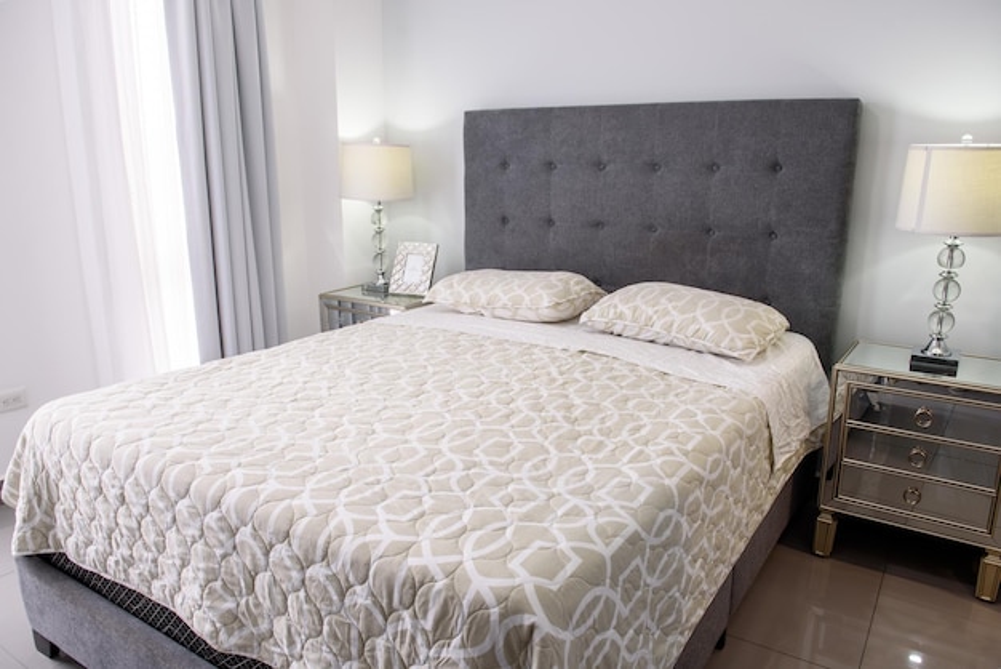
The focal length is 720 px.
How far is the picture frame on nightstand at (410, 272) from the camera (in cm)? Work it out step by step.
Opposite edges: (413, 241), (413, 296)
Actual size ≈ 26.3 cm
Apparent size = 296 − 241 = 55 px
Depth = focal length × actual size / apparent size = 720 × 26.3 / 55 = 344.3 cm
